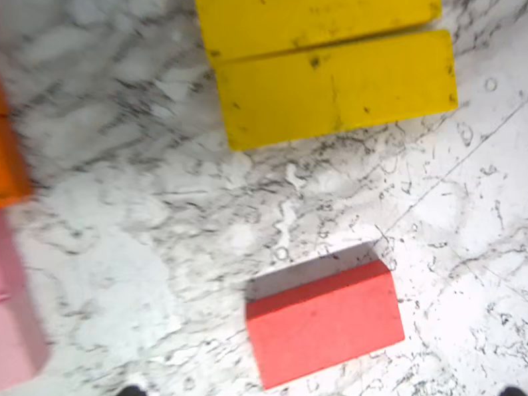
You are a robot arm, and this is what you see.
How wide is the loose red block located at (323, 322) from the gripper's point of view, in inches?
I'd say 1.2 in.

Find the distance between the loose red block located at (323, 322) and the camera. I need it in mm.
175 mm from the camera.

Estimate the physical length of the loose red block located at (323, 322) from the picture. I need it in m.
I'd guess 0.058 m.

